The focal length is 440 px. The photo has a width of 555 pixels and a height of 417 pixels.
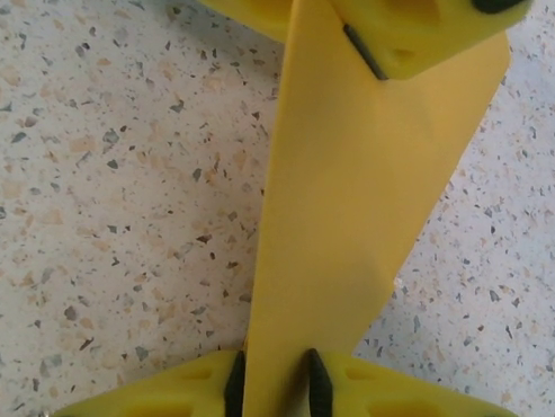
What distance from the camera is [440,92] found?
0.118m

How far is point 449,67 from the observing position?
4.74 inches

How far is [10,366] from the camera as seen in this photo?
82mm

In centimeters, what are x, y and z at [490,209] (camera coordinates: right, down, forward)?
(7.0, 0.0, 14.5)

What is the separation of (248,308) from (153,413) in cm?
3.8

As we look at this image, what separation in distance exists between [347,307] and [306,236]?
32 mm

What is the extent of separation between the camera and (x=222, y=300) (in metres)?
0.102

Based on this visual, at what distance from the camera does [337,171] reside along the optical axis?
80 mm

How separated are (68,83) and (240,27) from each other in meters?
0.047

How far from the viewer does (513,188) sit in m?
0.151

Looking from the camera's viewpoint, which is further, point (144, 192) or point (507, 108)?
point (507, 108)

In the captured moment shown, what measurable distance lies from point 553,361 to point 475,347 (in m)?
0.035

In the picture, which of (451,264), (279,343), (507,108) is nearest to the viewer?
(279,343)

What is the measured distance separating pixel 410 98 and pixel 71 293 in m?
0.085

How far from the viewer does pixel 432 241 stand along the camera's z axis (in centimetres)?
13.2

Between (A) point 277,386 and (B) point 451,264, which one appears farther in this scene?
(B) point 451,264

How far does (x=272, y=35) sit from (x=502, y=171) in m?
0.107

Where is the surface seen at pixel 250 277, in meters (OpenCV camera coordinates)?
(-0.007, 0.017, 0.106)

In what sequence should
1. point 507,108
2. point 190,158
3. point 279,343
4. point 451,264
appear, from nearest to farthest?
1. point 279,343
2. point 190,158
3. point 451,264
4. point 507,108

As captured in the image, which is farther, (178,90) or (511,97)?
(511,97)

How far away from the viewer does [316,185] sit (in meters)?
0.075

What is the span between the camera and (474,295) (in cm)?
13.5

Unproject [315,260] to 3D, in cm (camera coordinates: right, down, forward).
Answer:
(0.7, 1.0, 8.3)
